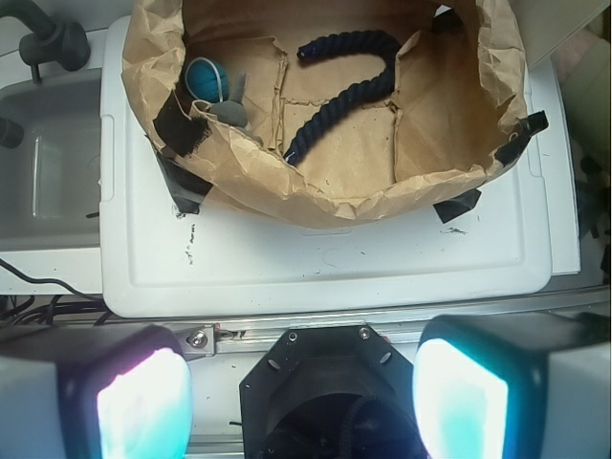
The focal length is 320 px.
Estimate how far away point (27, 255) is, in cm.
29.9
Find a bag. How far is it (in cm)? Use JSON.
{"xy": [415, 148], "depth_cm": 27.8}
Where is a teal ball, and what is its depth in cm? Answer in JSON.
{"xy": [207, 85], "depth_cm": 25.3}
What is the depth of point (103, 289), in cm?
28.2
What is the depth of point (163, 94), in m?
0.17
